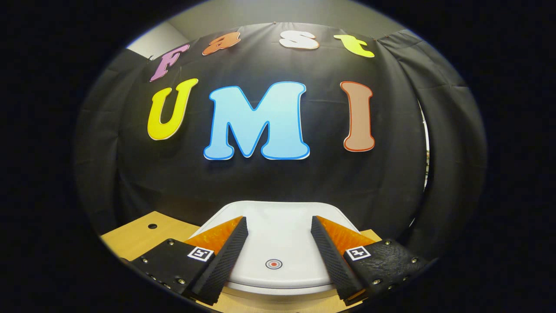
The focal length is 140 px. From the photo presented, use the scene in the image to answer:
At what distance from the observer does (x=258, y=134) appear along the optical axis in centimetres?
40.3

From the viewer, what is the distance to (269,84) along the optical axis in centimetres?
40.1

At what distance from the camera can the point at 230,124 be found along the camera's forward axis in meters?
0.407

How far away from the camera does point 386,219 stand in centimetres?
43.2

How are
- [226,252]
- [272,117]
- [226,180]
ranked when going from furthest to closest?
[226,180]
[272,117]
[226,252]

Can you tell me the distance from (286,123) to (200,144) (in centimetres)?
30.7

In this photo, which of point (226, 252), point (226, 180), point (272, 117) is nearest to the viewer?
point (226, 252)

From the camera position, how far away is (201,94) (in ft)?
1.348

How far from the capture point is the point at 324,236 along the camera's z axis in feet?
0.333

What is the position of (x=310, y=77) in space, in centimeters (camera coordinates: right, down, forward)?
(10.8, -33.4, 39.6)

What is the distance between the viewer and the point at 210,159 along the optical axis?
0.423 m

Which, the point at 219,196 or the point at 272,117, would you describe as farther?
the point at 219,196

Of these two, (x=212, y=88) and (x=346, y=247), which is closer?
(x=346, y=247)

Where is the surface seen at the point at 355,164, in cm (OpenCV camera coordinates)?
(26.9, 1.7, 44.1)

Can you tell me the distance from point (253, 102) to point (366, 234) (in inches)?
29.62

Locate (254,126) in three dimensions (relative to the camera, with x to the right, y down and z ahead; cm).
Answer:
(-7.6, -11.8, 40.1)

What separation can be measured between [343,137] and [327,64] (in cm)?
33.9

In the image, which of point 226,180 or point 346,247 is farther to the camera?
point 226,180

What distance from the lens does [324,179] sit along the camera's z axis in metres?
0.442

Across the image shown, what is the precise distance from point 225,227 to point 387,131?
0.603 m

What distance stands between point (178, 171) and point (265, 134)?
1.266 ft

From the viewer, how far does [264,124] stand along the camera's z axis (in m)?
0.398

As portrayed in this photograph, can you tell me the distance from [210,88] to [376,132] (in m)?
0.652
